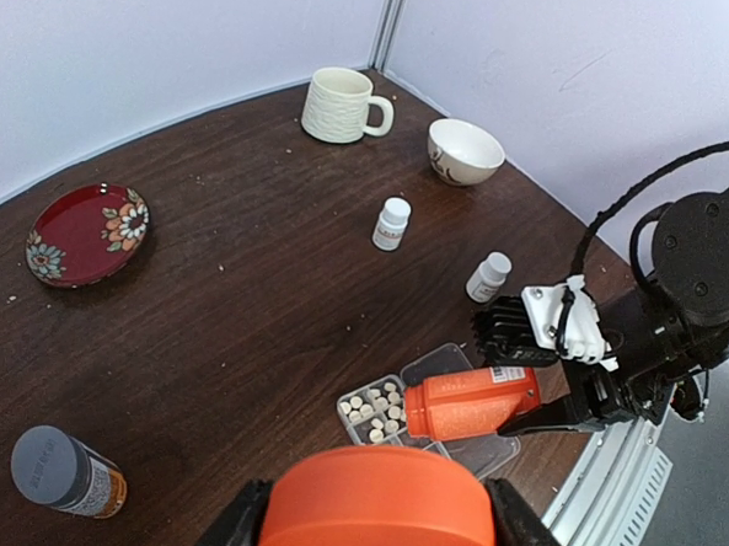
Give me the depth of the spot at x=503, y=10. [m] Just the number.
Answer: 0.604
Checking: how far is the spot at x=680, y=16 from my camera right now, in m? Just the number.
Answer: 0.401
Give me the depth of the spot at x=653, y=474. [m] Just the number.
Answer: 0.369
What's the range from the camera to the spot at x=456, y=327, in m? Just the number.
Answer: 0.445
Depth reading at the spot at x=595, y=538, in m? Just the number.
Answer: 0.316
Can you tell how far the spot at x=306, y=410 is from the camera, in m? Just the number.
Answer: 0.357
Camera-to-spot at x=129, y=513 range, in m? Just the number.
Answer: 0.263
